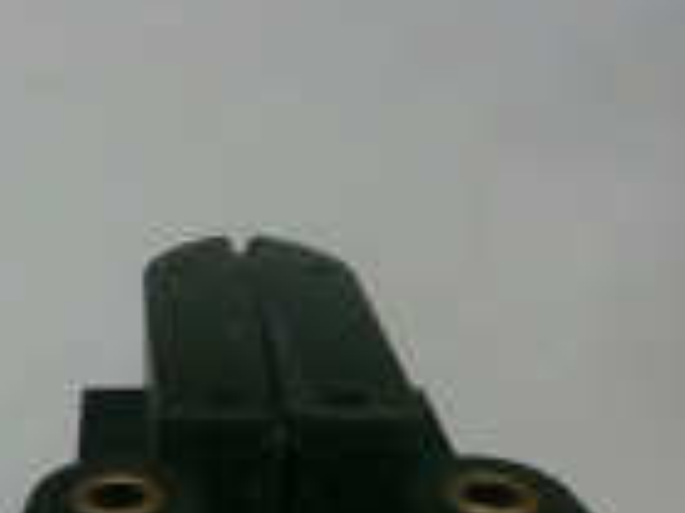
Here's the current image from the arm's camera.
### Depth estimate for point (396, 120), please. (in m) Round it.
0.29

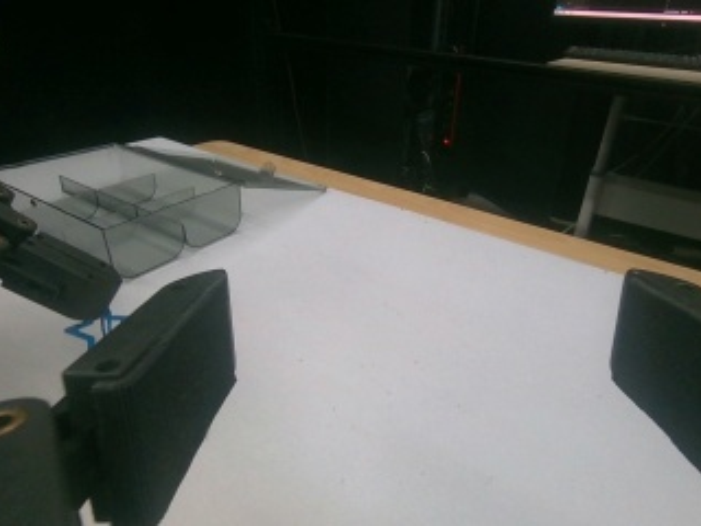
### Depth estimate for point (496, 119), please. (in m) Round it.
2.12

